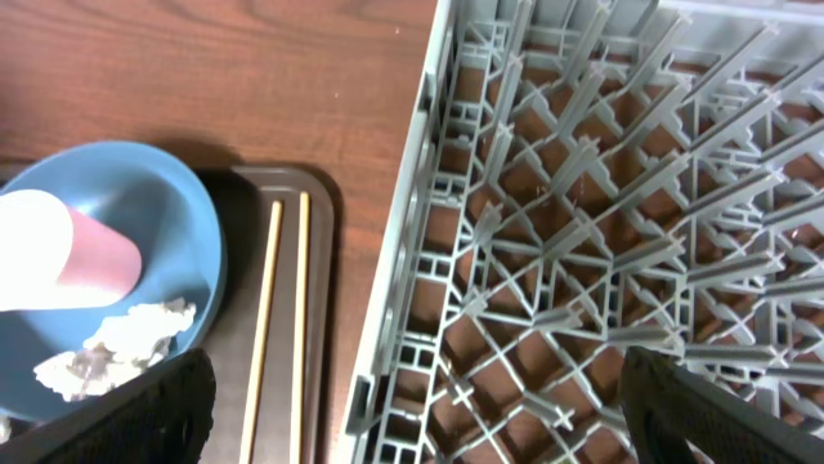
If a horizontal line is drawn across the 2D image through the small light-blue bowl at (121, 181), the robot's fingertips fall below it.
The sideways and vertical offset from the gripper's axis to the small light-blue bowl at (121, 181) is 240 mm left and 35 mm down.
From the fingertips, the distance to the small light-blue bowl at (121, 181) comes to 353 mm.
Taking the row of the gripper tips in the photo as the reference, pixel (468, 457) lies below it.
